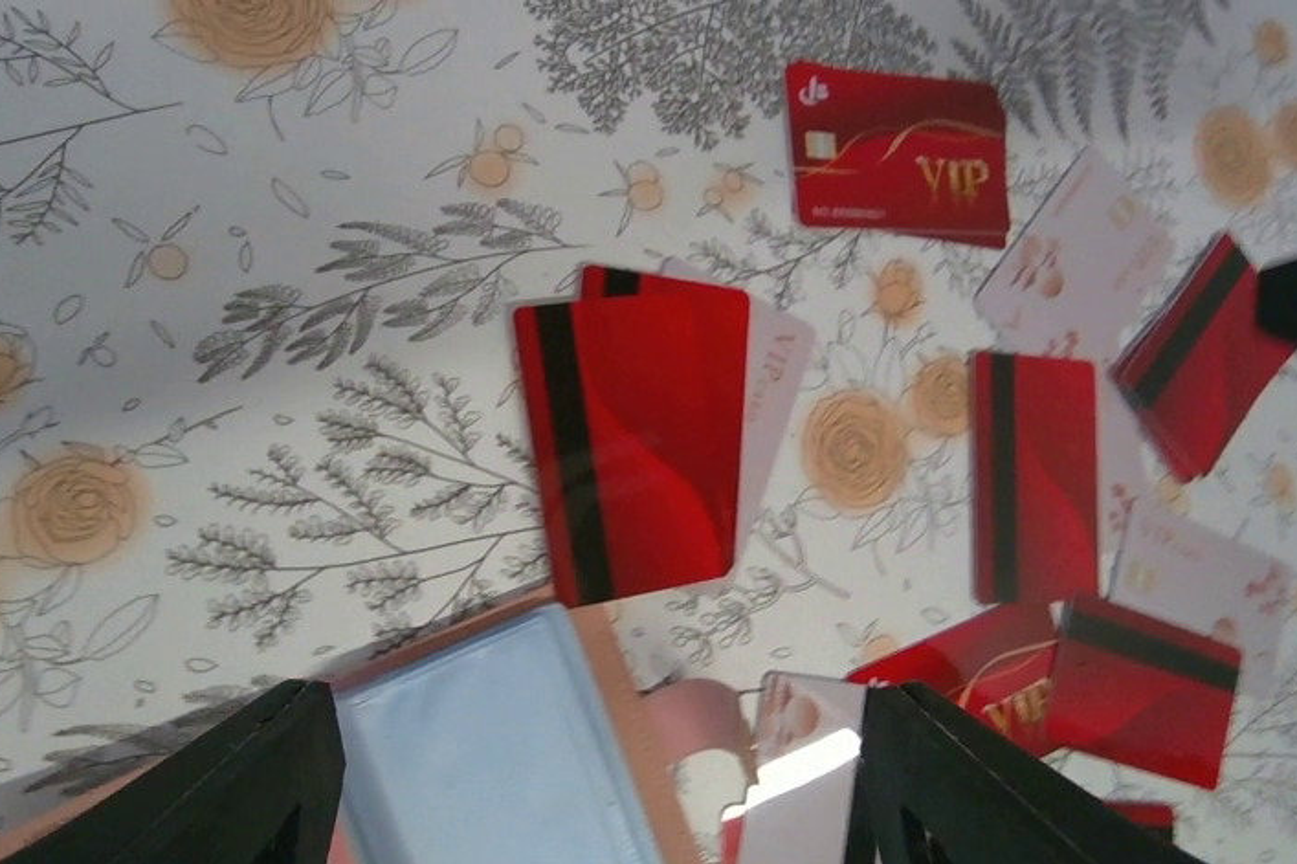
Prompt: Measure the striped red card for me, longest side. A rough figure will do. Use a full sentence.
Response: The real-world length of the striped red card comes to approximately 9 centimetres.

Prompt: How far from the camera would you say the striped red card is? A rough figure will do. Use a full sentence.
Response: The camera sees the striped red card at a depth of 23 centimetres.

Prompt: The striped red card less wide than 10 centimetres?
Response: yes

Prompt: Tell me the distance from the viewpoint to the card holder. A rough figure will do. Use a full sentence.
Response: From the lens, the card holder is about 20 centimetres away.

